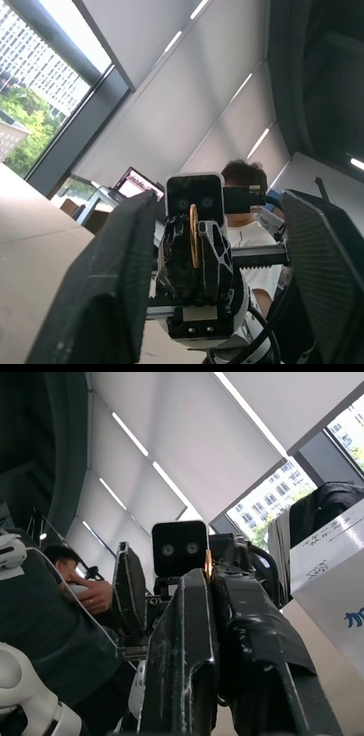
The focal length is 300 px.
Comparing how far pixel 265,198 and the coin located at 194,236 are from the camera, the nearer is the coin located at 194,236.
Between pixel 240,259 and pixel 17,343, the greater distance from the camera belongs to pixel 17,343.
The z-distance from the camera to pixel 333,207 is 7.9 cm.
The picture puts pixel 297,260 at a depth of 8.9 cm.
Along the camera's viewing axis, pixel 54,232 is 54.4 cm out.
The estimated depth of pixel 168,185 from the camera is 21.8 cm.
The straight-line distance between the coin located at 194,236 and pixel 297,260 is 4.5 cm.
